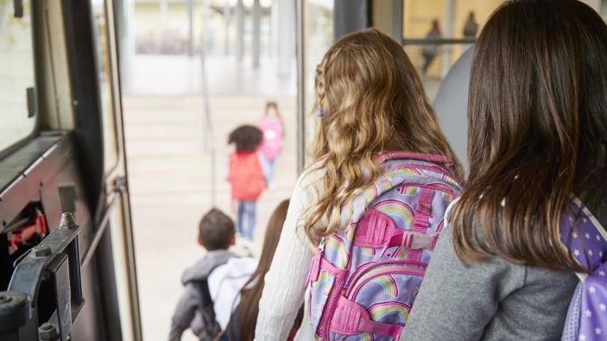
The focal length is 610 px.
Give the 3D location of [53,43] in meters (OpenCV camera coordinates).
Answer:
(-1.06, -0.54, 2.59)

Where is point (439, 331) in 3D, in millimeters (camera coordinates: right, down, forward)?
(235, 278, 1053)

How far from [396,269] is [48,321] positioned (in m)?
0.78

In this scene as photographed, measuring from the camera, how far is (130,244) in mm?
3260

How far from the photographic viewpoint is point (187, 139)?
10.8m

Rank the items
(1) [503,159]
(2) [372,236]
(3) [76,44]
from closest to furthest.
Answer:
(1) [503,159], (2) [372,236], (3) [76,44]

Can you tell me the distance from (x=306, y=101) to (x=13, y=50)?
135 centimetres

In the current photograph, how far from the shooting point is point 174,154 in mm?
10167

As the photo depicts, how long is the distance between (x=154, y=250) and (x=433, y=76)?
14.4 ft

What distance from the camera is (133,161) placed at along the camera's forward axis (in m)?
9.77

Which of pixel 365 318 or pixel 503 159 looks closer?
pixel 503 159

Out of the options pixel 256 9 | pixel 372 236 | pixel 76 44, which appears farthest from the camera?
pixel 256 9

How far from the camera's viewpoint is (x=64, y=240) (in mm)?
893

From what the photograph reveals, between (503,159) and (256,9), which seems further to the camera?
(256,9)

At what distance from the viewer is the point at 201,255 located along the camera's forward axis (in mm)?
6459

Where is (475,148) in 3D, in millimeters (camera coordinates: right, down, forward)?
(311, -39, 1101)

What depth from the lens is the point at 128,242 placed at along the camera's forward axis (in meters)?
3.25

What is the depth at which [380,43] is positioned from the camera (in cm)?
161

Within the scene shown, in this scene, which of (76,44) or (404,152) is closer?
(404,152)

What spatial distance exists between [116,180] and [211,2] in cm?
901

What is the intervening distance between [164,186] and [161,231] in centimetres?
189

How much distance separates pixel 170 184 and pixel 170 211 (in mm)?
1283

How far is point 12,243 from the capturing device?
1.70 meters
